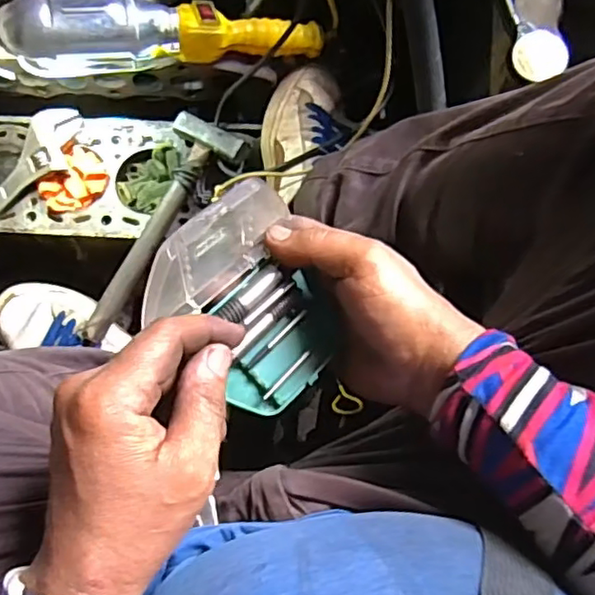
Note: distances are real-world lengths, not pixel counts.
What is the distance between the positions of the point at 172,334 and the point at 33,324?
1.463 feet

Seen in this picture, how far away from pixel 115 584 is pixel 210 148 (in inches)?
19.22

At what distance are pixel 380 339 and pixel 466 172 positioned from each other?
153mm

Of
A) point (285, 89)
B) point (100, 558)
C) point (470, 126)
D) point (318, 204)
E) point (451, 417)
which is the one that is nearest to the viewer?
point (100, 558)

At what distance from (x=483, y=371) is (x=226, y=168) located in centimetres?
43.0

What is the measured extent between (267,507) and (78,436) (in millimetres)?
136

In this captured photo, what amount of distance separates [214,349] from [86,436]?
7.2 cm

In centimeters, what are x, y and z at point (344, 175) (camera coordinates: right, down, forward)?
(3.8, -10.2, 51.8)

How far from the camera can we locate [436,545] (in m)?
0.280

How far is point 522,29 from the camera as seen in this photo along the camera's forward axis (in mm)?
503

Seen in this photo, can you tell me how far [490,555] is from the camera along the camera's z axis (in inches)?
11.16

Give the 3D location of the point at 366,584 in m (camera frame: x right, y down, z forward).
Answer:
(0.027, 0.118, 0.262)

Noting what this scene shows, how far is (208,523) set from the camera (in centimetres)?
35.8

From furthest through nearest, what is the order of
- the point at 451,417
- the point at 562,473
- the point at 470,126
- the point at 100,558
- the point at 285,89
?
the point at 285,89, the point at 470,126, the point at 451,417, the point at 562,473, the point at 100,558

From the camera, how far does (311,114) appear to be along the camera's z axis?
64.3 cm

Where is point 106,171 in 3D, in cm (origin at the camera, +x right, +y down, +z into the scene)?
(-21.2, -13.9, 66.7)

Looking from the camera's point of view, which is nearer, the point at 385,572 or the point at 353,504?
the point at 385,572

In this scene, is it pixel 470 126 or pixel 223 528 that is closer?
pixel 223 528

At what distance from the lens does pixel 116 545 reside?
24.8cm

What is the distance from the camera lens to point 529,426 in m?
0.297

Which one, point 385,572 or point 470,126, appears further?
point 470,126

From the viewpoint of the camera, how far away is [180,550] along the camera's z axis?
343 millimetres

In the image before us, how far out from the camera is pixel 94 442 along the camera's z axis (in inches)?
9.74
